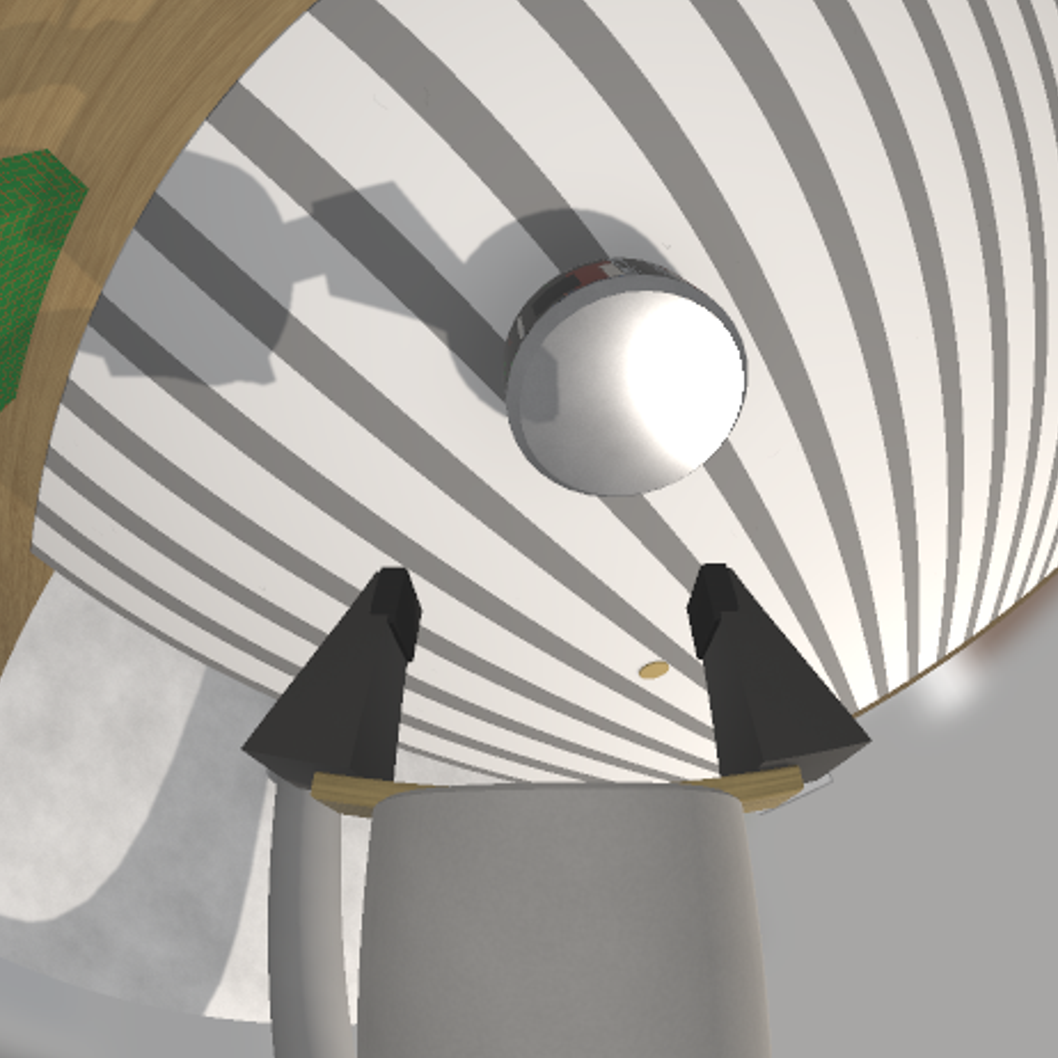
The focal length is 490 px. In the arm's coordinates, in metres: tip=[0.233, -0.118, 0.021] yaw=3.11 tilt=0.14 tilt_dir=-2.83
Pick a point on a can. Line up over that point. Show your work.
Can: at (621, 379)
Spot straight below the gripper: (523, 421)
Gap right in the image ~ 0.029 m
Gap up in the image ~ 0.033 m
Image right, in the arm's axes = (cos(yaw), sin(yaw)) = (cos(3.11), sin(3.11)) = (-1.000, 0.032)
Image up, in the arm's axes = (-sin(yaw), cos(yaw)) = (-0.032, -1.000)
Move = gap right * image right + gap up * image up = 0.029 * (-1.000, 0.032) + 0.033 * (-0.032, -1.000) = (-0.030, -0.032) m
New position = tip + move = (0.233, -0.118) + (-0.030, -0.032) = (0.203, -0.150) m
Length of the move = sqrt((-0.030)**2 + (-0.032)**2) = 0.044 m
Lined up to begin with (within 0.02 m)? 0.044 >= 0.02, so no
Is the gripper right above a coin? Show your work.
Coin: at (653, 669)
Spot straight below the gripper: (523, 421)
Gap right in the image ~ 0.085 m
Gap up in the image ~ -0.207 m
Image right, in the arm's axes = (cos(yaw), sin(yaw)) = (cos(3.11), sin(3.11)) = (-1.000, 0.032)
Image up, in the arm's axes = (-sin(yaw), cos(yaw)) = (-0.032, -1.000)
Move = gap right * image right + gap up * image up = 0.085 * (-1.000, 0.032) + (-0.207) * (-0.032, -1.000) = (-0.078, 0.210) m
New position = tip + move = (0.233, -0.118) + (-0.078, 0.210) = (0.155, 0.092) m
Length of the move = sqrt((-0.078)**2 + 0.210**2) = 0.224 m
Lined up (within 0.02 m)? 0.224 >= 0.02, so no
